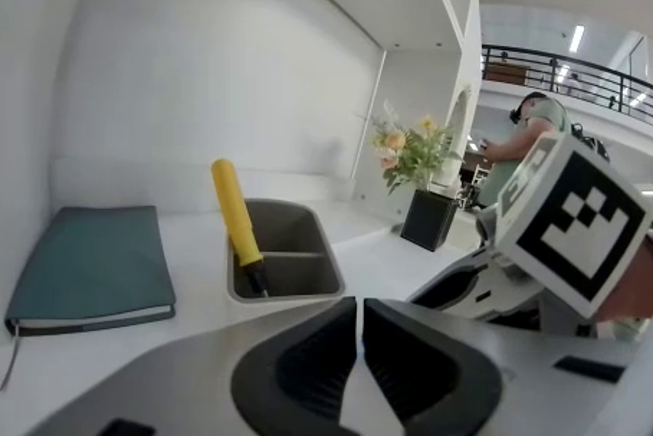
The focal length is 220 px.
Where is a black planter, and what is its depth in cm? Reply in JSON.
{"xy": [432, 213], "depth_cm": 46.1}
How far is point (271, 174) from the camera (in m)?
0.441
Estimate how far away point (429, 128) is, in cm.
35.6
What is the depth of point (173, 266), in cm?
19.3
